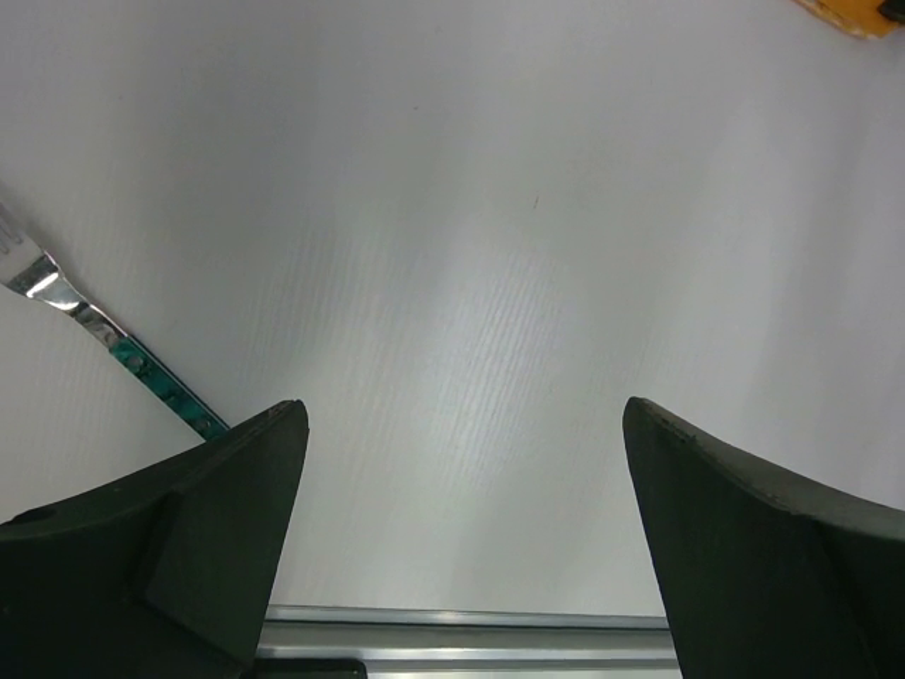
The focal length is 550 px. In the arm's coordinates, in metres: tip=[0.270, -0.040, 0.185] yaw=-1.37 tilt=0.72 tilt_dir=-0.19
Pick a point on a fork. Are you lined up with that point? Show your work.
Fork: at (30, 272)
Spot straight below the gripper: (369, 314)
Error right in the image ≈ -0.154 m
Error up in the image ≈ 0.029 m
Image right, in the arm's axes = (cos(yaw), sin(yaw)) = (cos(-1.37), sin(-1.37)) = (0.199, -0.980)
Image up, in the arm's axes = (-sin(yaw), cos(yaw)) = (0.980, 0.199)
Move = error right × image right + error up × image up = -0.154 × (0.199, -0.980) + 0.029 × (0.980, 0.199) = (-0.002, 0.157) m
Goal = tip + move = (0.270, -0.040) + (-0.002, 0.157) = (0.268, 0.117) m
Length of the move = √((-0.002)² + 0.157²) = 0.157 m
Lined up (within 0.02 m)? 0.157 ≥ 0.02, so no
